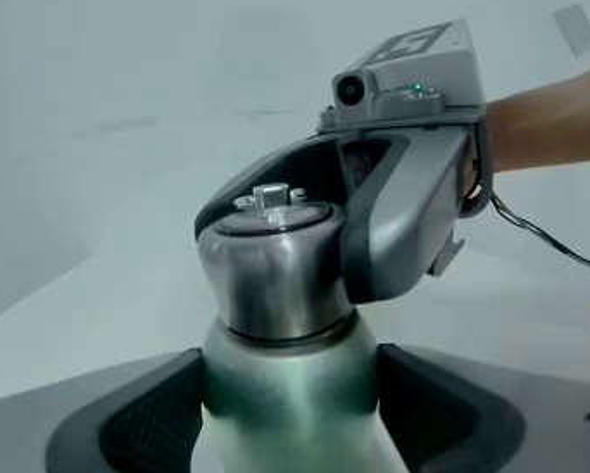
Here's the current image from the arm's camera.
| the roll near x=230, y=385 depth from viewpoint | Roll not found. |
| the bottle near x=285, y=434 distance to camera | 3.4in. |
